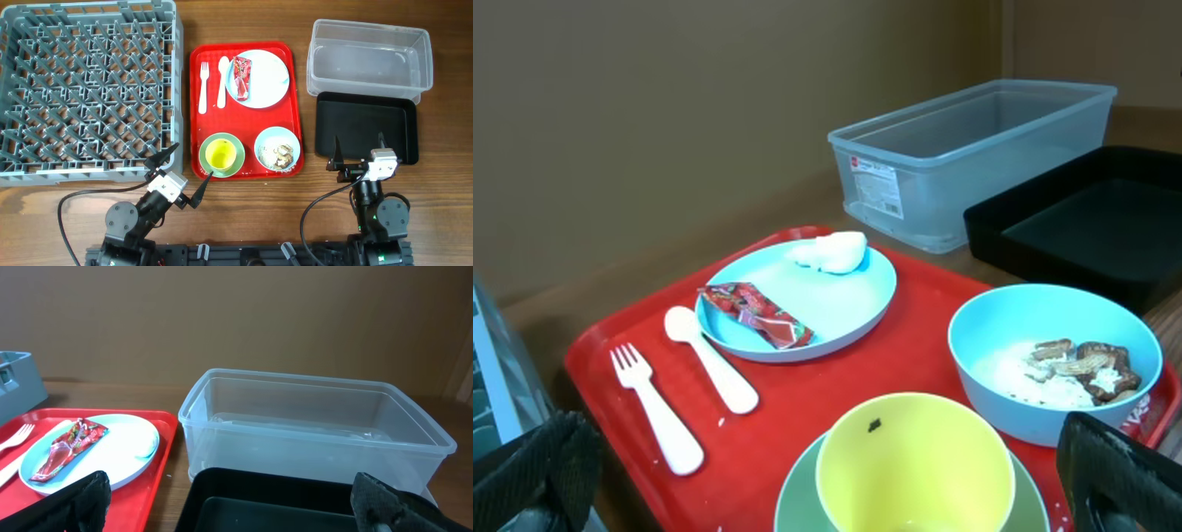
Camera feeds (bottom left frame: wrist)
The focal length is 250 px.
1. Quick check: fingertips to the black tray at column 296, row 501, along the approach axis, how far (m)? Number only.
0.152
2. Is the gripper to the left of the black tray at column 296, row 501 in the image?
Yes.
